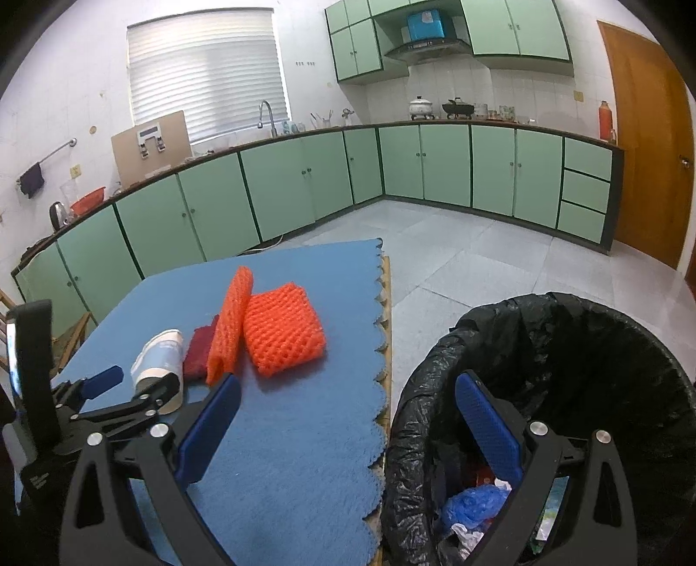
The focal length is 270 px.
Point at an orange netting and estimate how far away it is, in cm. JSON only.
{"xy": [283, 335], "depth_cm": 22.6}
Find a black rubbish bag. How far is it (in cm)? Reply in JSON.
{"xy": [573, 360], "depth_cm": 21.4}
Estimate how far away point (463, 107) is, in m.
1.617
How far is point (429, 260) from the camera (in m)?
1.395
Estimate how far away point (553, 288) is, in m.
1.026
